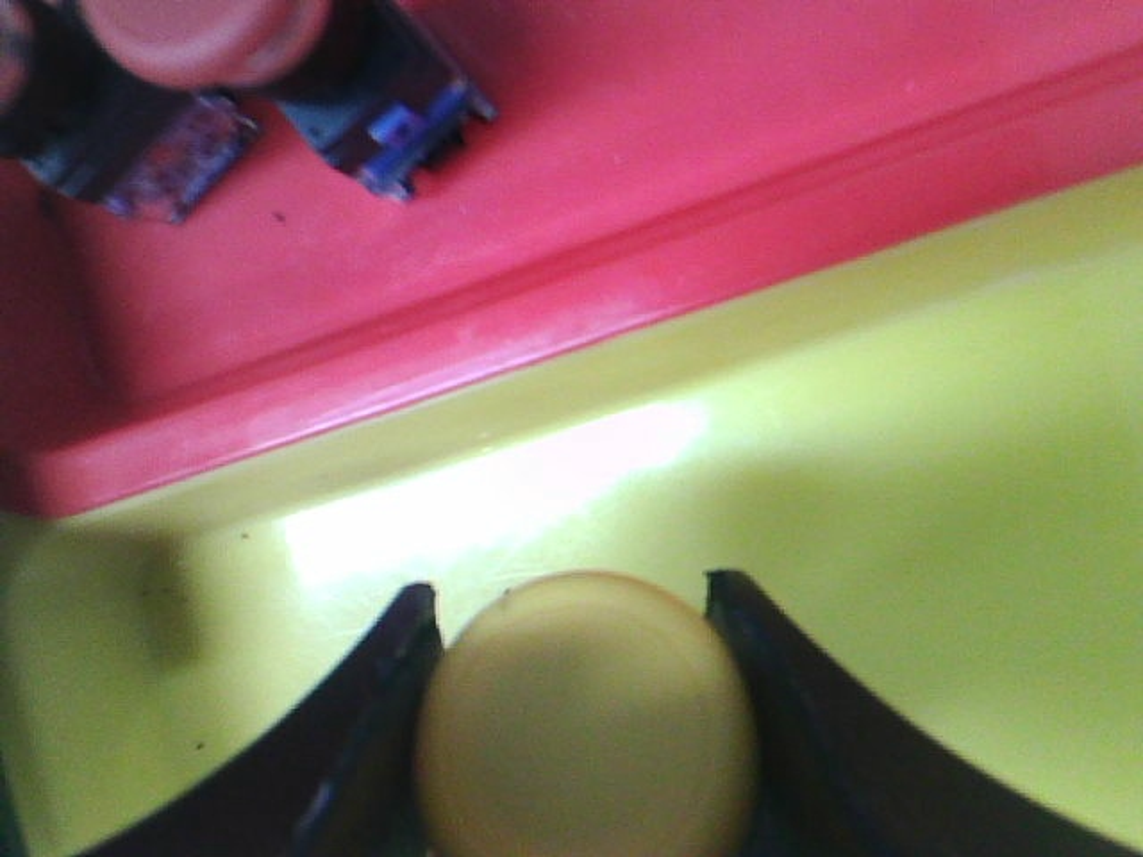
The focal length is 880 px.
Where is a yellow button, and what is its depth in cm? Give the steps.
Location: (590, 723)
Endpoints: (422, 714), (750, 714)
Size in the image = 750 − 422 = 328 px
Actual size ≈ 3.4 cm
Depth = focal length × actual size ÷ size in the image = 880 × 3.4 ÷ 328 = 9.1 cm
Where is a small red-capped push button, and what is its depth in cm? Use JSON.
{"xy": [175, 43], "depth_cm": 12.6}
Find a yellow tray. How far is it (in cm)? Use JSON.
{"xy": [899, 432], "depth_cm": 17.7}
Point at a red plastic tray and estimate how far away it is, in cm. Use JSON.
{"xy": [684, 156], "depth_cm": 18.3}
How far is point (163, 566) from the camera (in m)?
0.220
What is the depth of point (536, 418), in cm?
19.0
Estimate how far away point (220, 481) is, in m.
0.185
